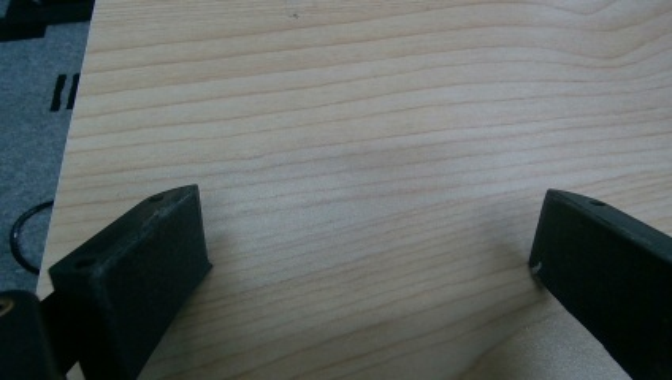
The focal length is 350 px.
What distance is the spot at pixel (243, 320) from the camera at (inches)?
3.6 inches
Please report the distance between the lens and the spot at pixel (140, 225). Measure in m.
0.065 meters
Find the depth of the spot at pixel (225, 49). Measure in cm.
13.3 centimeters
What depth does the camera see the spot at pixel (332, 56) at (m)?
0.131 meters
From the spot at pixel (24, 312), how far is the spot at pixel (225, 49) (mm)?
110 millimeters
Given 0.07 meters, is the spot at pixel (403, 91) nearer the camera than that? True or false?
false
